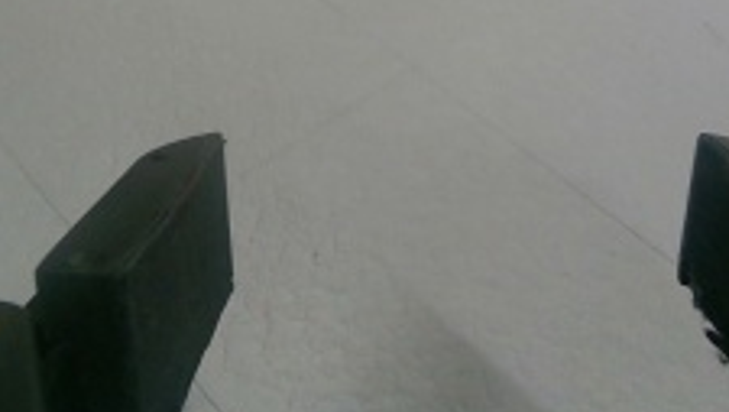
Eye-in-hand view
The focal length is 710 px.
Q: Quick check: how far is the surface at <584, 206> from the surface at <403, 316>? No need to be exact.
A: 5 centimeters.
Q: Quick check: how far is the surface at <364, 303> from the surface at <413, 283>? No need to be exact.
A: 1 centimeter.
Q: Quick check: how far is the surface at <558, 8> from the surface at <309, 368>? No need to be exact.
A: 13 centimeters.
Q: distance camera the surface at <309, 368>
No need to be exact.
A: 14 centimeters.
Q: Guess how far the surface at <264, 111> is from the lens. No need to be exact.
A: 17 centimeters.
